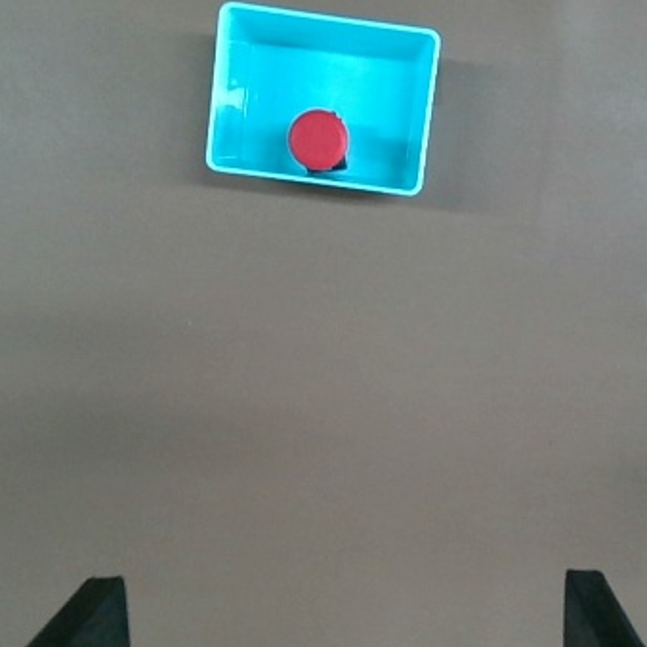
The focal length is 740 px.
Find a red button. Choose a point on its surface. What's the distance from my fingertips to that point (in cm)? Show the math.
Where the fingertips would meet: pixel (350, 591), depth ≈ 16.4 cm
Red button: pixel (317, 132), depth ≈ 47.7 cm
Forward = object depth − fingertip depth = 47.7 − 16.4 = 31.3 cm
Right of the fingertips ≈ -4.1 cm
Down from the fingertips ≈ -17.8 cm
Straight-line distance = √(forward² + right² + down²) = √(31.3² + (-4.1)² + (-17.8)²) = 36.2 cm
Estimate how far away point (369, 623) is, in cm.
60.9
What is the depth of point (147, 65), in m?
0.543
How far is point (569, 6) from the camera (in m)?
0.547
